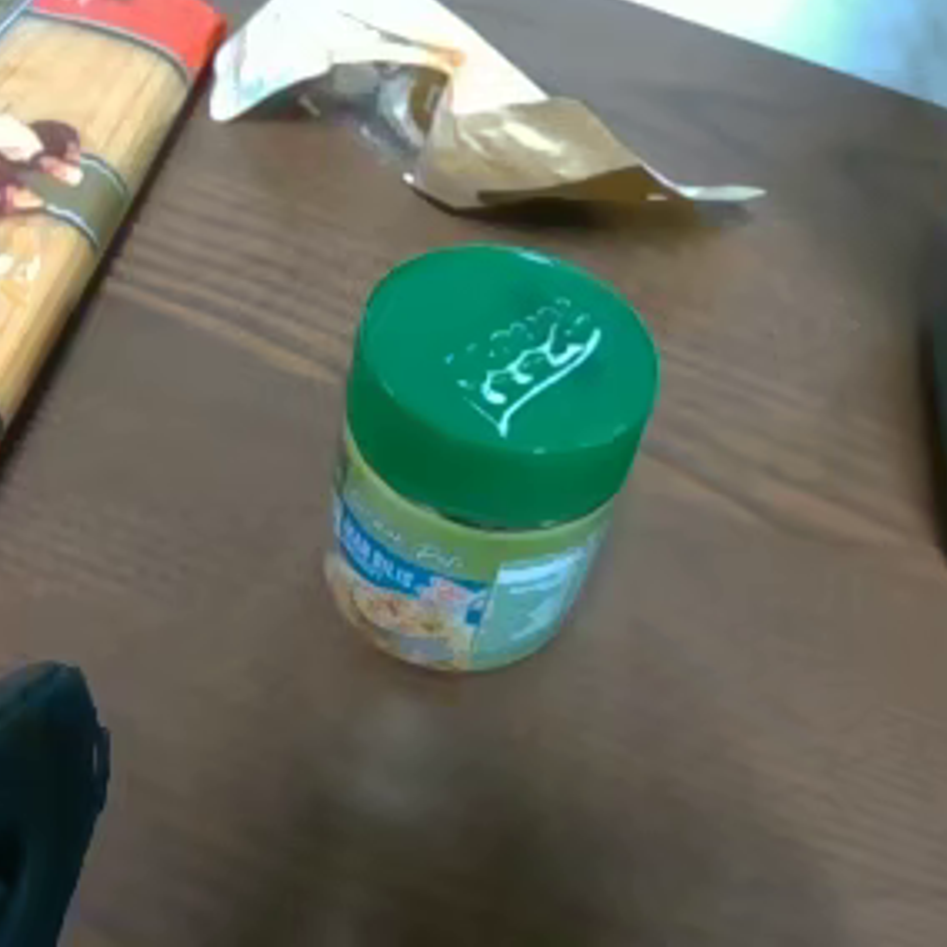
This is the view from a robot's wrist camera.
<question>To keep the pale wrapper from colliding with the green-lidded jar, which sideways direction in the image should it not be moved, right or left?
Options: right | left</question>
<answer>right</answer>
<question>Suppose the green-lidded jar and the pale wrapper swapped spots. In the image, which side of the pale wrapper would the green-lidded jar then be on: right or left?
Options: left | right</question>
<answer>left</answer>
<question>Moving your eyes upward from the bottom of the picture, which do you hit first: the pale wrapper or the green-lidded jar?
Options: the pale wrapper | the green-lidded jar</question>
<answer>the green-lidded jar</answer>
